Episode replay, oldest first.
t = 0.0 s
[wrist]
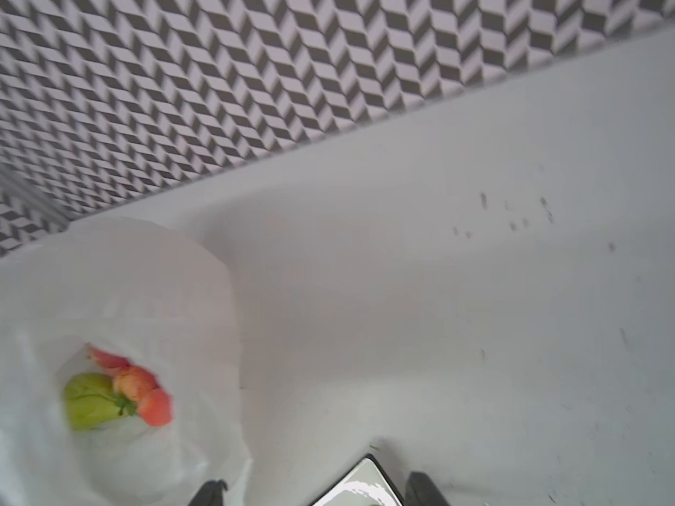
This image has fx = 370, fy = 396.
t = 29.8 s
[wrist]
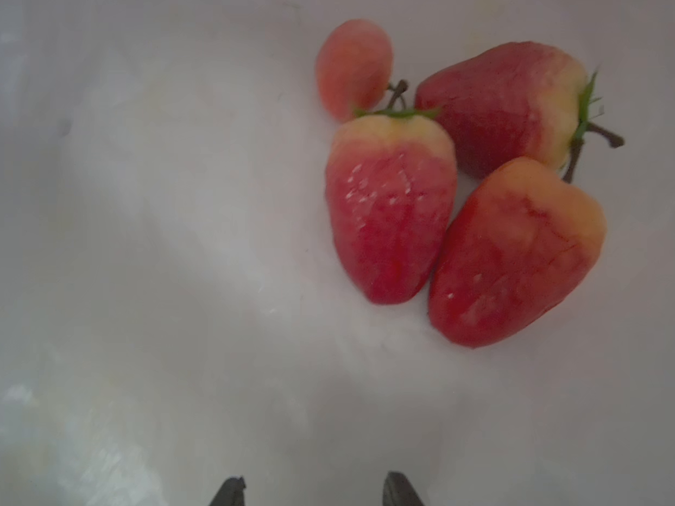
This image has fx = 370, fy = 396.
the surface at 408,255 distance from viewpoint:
15.2 centimeters
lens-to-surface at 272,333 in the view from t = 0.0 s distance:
38.5 centimeters
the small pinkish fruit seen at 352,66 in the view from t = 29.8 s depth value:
17.3 centimeters
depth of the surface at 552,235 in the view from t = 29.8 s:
14.2 centimeters
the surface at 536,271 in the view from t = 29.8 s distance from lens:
14.4 centimeters
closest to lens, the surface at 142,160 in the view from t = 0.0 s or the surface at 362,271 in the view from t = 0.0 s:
the surface at 362,271 in the view from t = 0.0 s
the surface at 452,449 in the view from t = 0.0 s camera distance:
29.0 centimeters
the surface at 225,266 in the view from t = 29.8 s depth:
17.0 centimeters
